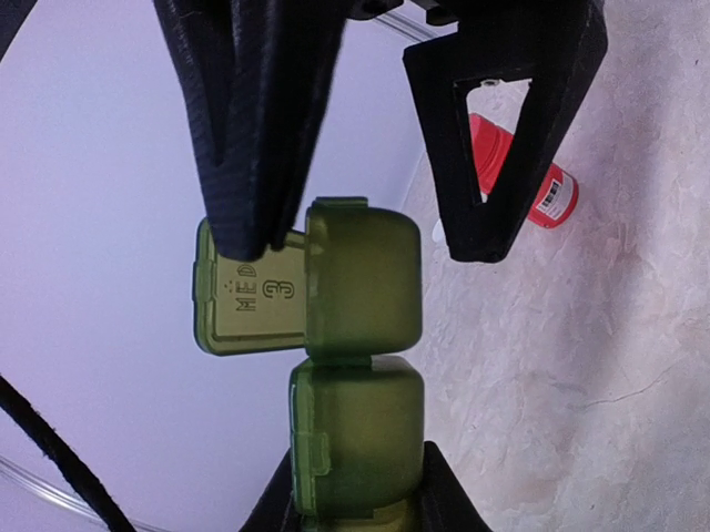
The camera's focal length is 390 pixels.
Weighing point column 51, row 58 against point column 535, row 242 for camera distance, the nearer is point column 535, row 242.
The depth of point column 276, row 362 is 69.2 centimetres.
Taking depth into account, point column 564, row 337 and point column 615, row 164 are 13.9 centimetres apart.
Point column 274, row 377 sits 69.3 centimetres from the camera.
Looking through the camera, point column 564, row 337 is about 24.7 centimetres away.
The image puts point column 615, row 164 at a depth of 24.9 centimetres.
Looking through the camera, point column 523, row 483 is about 22.1 centimetres away.
